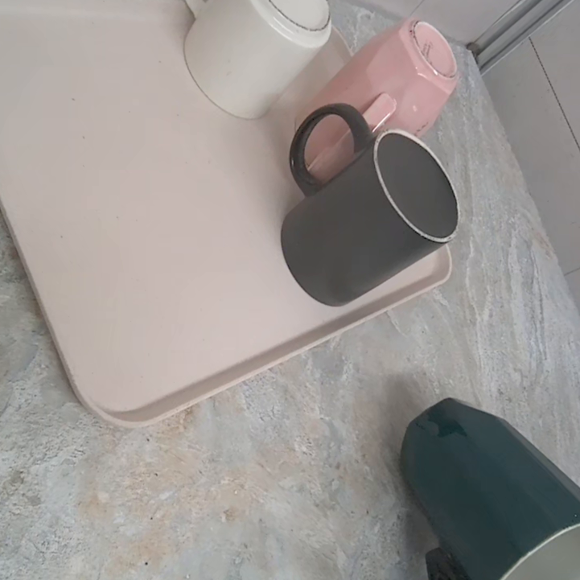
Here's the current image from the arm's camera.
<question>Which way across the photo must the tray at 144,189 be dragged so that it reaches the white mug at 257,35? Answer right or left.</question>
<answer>Right</answer>
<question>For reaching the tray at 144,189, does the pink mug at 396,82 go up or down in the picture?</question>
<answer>Down</answer>
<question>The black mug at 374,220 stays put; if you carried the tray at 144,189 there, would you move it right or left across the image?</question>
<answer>Right</answer>
